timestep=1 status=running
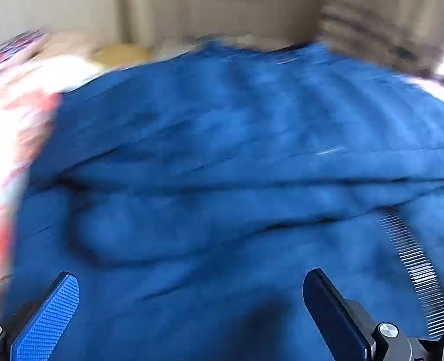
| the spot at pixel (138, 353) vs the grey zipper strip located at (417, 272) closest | spot at pixel (138, 353) |
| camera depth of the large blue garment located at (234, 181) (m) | 0.155 |
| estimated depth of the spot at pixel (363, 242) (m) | 0.146 |
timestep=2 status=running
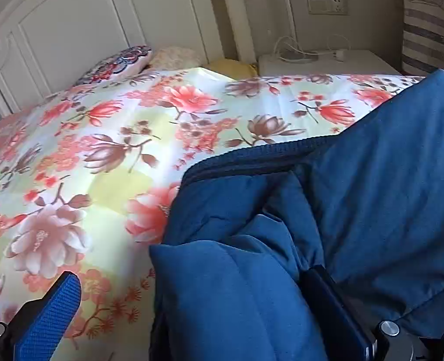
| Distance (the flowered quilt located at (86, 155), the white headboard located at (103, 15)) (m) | 1.028 |
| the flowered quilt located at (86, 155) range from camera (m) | 0.271 |
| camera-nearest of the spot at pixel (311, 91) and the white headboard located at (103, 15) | spot at pixel (311, 91) |
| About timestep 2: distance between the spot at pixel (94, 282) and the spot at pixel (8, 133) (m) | 1.189 |
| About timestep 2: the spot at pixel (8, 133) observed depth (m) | 0.934 |
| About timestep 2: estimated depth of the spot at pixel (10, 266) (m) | 0.170 |
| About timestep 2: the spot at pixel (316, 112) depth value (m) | 0.333 |
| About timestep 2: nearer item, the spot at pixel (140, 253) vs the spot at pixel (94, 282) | spot at pixel (94, 282) |
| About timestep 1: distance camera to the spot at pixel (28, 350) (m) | 0.053 |
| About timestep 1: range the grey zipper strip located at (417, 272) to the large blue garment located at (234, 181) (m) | 0.131 |
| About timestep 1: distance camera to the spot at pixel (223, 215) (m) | 0.147 |
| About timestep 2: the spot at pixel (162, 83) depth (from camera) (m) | 0.410 |
